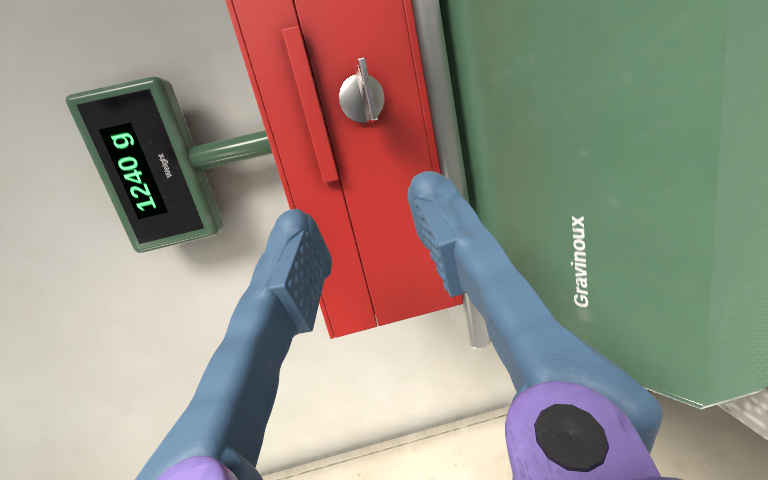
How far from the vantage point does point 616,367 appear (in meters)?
0.059

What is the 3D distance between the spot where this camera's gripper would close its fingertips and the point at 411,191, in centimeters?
2.4

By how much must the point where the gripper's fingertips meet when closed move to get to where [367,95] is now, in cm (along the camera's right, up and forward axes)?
(0.0, 5.2, 0.5)

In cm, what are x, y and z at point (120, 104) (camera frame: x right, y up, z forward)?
(-27.6, 14.2, 36.7)

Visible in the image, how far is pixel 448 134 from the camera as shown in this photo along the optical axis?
7.14 inches

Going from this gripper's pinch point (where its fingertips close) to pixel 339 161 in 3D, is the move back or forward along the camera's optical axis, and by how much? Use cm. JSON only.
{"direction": "forward", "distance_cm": 4.4}

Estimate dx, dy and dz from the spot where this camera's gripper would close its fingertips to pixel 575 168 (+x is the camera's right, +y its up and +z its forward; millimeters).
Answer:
(85, 24, 9)

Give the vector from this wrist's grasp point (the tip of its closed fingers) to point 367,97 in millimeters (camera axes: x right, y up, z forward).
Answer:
(0, 52, 6)

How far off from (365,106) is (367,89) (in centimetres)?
1.3

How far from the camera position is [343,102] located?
169 mm

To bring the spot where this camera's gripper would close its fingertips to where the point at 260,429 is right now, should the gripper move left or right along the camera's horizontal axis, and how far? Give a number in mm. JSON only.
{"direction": "left", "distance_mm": 23}

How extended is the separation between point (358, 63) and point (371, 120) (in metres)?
0.022

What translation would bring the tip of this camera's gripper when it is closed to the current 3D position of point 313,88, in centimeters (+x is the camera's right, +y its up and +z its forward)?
(-2.6, 6.5, 2.8)

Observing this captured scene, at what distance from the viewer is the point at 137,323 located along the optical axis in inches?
19.72

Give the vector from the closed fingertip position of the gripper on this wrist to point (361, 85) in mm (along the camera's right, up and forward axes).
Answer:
(-3, 59, 12)

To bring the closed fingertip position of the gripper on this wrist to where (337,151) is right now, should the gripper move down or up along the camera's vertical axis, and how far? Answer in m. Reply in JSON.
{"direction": "up", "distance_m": 0.039}

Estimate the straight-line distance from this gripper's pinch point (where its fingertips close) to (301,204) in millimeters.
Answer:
62

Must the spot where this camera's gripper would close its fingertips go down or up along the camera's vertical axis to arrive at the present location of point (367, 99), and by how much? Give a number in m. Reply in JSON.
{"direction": "up", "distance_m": 0.051}

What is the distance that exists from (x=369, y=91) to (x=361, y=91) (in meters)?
0.015

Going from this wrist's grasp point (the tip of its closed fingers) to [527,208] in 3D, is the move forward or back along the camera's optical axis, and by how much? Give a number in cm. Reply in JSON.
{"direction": "forward", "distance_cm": 3.2}
